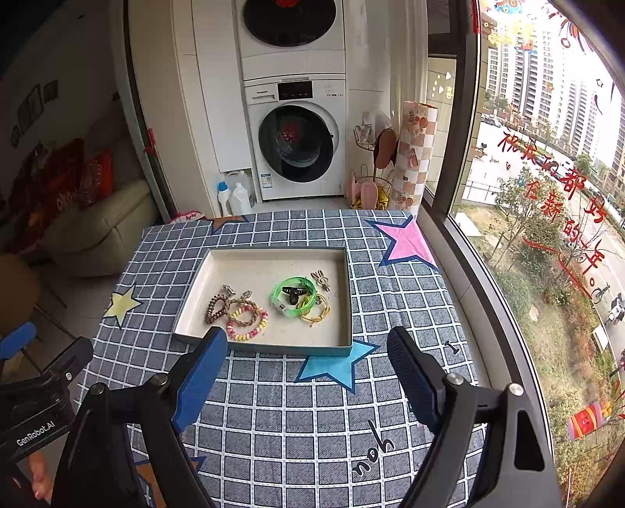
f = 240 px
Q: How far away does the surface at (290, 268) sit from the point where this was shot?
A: ~0.481 meters
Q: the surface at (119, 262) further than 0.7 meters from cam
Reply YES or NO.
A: YES
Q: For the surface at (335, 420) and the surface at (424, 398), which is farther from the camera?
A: the surface at (335, 420)
